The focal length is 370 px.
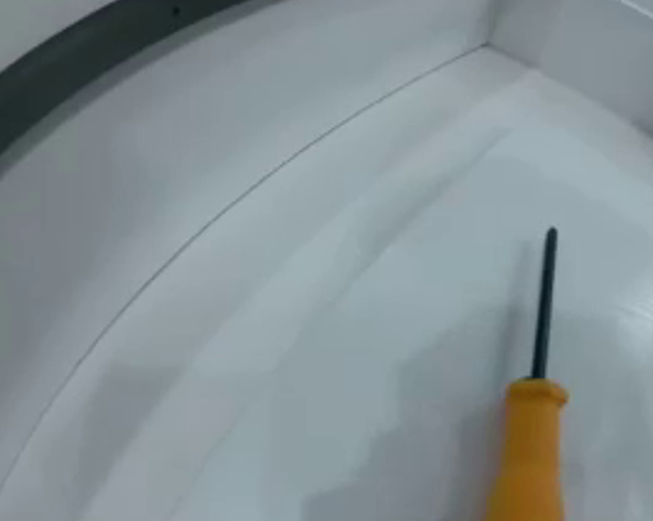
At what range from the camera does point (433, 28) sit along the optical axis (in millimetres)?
234

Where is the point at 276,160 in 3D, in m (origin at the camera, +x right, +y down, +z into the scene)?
(-0.026, -0.050, 0.204)

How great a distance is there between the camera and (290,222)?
201mm

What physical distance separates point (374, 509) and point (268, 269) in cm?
11.8

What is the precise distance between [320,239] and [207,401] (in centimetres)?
8.8

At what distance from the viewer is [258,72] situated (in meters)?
0.169

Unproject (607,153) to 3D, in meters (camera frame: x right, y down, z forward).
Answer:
(0.181, -0.087, 0.211)

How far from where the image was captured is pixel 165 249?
17.9cm

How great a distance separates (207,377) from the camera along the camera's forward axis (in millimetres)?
160

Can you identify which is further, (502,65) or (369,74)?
(502,65)

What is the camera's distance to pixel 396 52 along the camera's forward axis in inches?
8.85

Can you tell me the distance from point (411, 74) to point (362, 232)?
0.420 feet

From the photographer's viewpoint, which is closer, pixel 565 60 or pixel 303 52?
pixel 303 52

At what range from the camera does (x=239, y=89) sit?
0.546 feet

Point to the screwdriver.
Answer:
(519, 468)

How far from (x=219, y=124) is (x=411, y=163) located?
103 millimetres

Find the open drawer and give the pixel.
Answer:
(234, 419)

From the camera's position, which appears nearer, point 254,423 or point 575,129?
point 254,423

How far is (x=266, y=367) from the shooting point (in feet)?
0.517
